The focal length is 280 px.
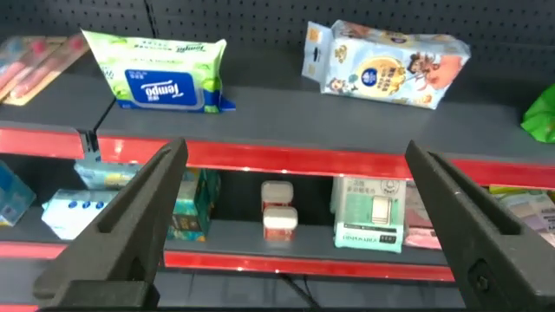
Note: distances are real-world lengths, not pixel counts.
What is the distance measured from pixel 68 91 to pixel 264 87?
328 millimetres

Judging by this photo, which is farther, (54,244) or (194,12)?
(54,244)

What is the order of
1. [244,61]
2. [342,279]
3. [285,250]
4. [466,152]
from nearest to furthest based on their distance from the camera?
[466,152], [244,61], [285,250], [342,279]

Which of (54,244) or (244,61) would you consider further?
(54,244)

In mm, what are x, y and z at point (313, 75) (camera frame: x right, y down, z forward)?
(68, -161, 536)

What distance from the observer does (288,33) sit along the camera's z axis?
607 millimetres

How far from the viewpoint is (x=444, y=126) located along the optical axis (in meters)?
0.468

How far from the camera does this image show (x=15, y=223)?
802mm

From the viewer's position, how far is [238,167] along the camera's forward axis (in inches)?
16.61

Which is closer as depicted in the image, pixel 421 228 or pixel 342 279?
pixel 421 228

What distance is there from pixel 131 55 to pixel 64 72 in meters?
0.217

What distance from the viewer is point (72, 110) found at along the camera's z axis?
440 mm

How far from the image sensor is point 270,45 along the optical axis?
62.1 centimetres

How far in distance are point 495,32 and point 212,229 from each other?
2.647 feet

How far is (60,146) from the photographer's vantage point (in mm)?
428

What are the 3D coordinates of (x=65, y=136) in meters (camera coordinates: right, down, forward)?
(-0.311, -0.037, 0.418)

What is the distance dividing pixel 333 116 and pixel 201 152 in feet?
0.711

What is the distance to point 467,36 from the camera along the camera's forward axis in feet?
2.013

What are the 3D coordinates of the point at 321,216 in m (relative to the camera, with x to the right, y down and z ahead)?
(0.126, 0.157, 0.821)

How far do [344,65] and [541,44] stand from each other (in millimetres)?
510

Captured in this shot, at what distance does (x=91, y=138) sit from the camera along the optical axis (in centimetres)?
42.0

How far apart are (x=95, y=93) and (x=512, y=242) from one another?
21.79 inches

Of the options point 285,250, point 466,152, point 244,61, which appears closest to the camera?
point 466,152
